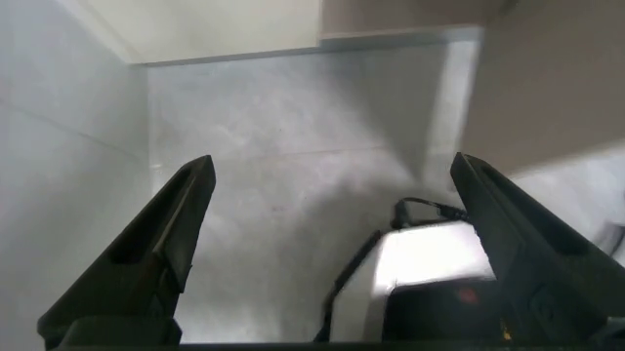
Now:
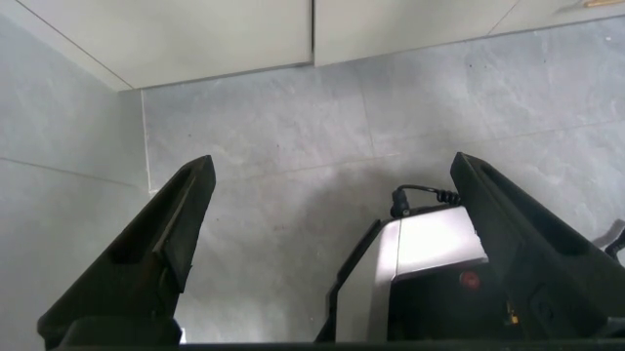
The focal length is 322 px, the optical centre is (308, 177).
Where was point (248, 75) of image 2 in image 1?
[256, 60]
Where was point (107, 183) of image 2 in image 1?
[112, 151]
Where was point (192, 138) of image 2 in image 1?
[198, 117]
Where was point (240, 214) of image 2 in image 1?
[240, 193]
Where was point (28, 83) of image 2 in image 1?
[45, 42]
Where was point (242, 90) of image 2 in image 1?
[249, 73]
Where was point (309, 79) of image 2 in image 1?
[315, 67]
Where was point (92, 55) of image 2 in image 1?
[107, 22]
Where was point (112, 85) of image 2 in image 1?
[125, 57]
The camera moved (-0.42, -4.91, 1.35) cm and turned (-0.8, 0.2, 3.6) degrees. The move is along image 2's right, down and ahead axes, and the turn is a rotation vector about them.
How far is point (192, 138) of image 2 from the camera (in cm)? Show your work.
Same point in image 1: (198, 117)
Lens distortion: small
With the camera's turn undone = (198, 117) rotated by (0.8, -0.2, -3.6) degrees = (193, 119)
Shift in y = 119 - 138 = -19 px
Pixels from centre = 119 - 177 = -58 px
Depth = (focal length * move down - pixels from centre * move ahead) / shift = (322 * (-4.91) - (-58) * 1.35) / (-19) = (-1581.02 - (-78.3)) / (-19) = -1502.72 / (-19) = 79.1 cm
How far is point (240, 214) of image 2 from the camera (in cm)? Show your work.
Same point in image 1: (240, 193)
Lens distortion: small
With the camera's turn undone = (240, 193) rotated by (0.8, -0.2, -3.6) degrees = (240, 193)
Shift in y = 193 - 214 = -21 px
Pixels from centre = 193 - 177 = 16 px
Depth = (focal length * move down - pixels from centre * move ahead) / shift = (322 * (-4.91) - 16 * 1.35) / (-21) = (-1581.02 - 21.6) / (-21) = -1602.62 / (-21) = 76.3 cm
